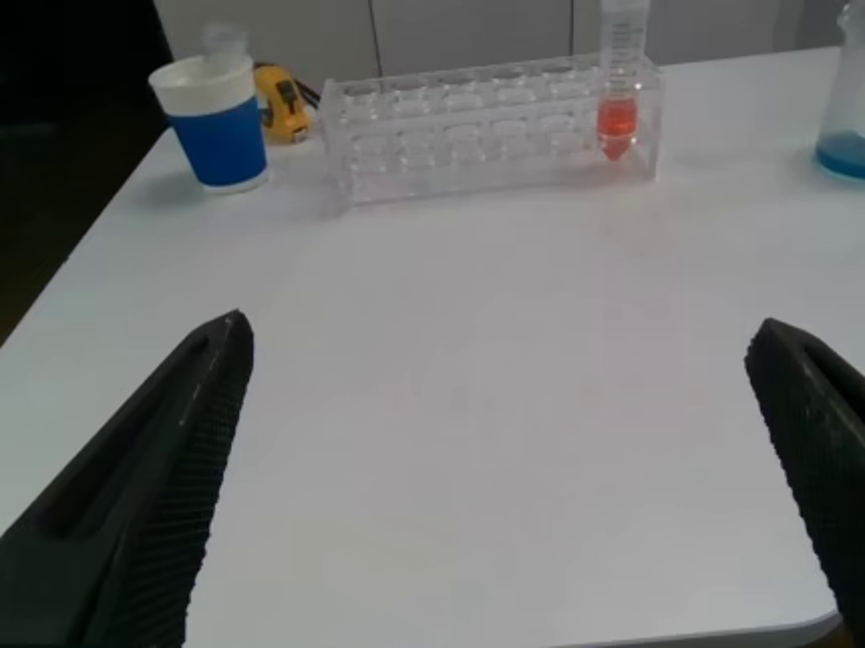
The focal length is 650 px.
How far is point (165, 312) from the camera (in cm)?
40.9
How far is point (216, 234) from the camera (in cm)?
48.1
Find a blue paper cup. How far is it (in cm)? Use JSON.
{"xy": [202, 87], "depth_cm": 46.9}
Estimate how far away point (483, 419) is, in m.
0.310
